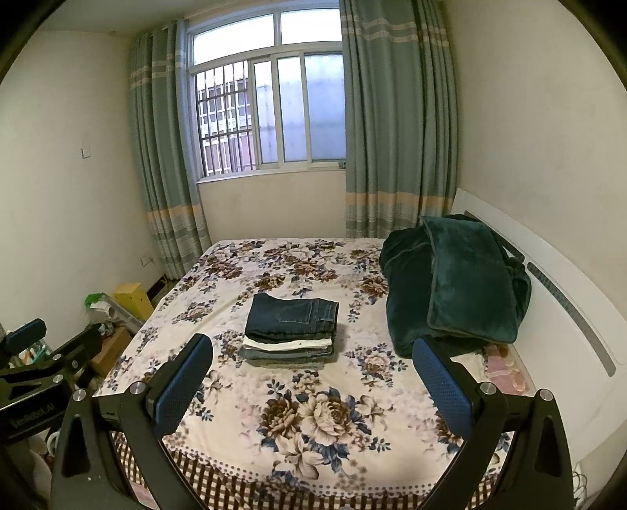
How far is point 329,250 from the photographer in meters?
1.738

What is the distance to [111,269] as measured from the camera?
160.2cm

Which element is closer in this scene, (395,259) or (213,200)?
(395,259)

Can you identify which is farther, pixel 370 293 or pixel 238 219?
pixel 238 219

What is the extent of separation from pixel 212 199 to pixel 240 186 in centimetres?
32.1

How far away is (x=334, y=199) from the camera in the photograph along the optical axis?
1.942m

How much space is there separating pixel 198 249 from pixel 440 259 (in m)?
2.137

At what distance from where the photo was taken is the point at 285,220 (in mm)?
2096

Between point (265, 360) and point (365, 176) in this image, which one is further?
point (365, 176)

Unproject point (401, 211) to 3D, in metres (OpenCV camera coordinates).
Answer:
(0.760, -0.438, 1.849)

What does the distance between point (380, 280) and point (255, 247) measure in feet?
3.233

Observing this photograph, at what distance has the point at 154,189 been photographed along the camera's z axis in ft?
6.517

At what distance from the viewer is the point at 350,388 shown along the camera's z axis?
0.837 meters

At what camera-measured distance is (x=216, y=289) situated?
1422 mm

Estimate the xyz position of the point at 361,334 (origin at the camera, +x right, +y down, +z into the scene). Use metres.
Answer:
(0.243, 0.324, 1.064)

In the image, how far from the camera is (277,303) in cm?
105.5

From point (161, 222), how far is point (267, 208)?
1168mm

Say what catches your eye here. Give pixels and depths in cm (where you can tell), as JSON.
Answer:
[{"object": "floral bedspread", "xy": [314, 424]}, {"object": "dark green plush blanket", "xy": [455, 283], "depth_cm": 84.8}, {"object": "white headboard", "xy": [568, 314]}]
